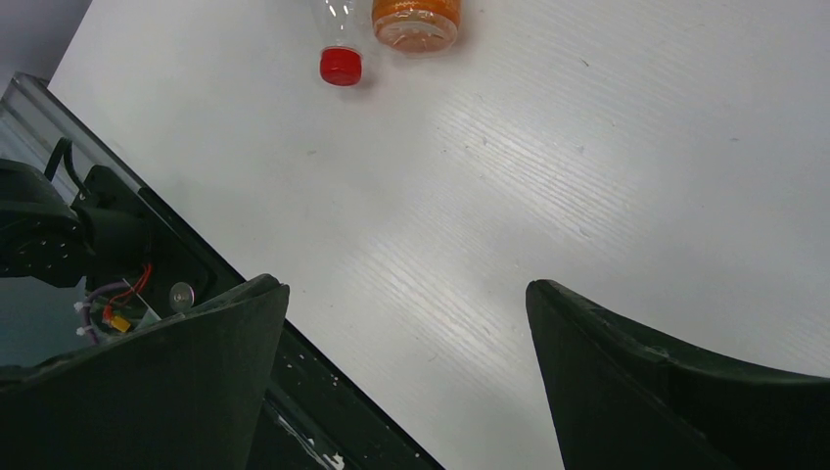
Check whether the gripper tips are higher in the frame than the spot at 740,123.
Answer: No.
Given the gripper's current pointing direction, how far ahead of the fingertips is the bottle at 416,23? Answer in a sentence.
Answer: For the fingertips to be even with the bottle at 416,23, the arm must advance 214 millimetres.
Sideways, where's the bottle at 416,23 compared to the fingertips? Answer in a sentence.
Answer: With respect to the gripper tips, the lateral displacement of the bottle at 416,23 is 5 millimetres right.
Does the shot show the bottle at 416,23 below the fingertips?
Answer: No.
